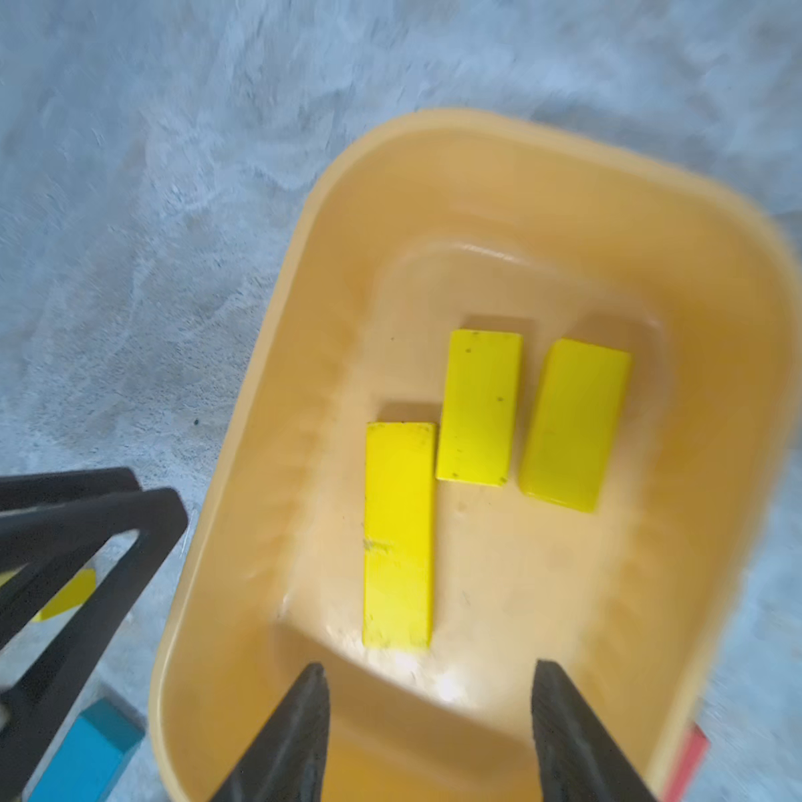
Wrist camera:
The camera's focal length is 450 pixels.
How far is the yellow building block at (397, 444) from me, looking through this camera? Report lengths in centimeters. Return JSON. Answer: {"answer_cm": 19.3}
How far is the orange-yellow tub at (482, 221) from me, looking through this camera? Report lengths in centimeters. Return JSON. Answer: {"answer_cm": 18.7}
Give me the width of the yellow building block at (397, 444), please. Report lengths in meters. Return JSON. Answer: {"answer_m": 0.030}
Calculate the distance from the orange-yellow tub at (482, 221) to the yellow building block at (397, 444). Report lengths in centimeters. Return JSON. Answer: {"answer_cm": 9.4}
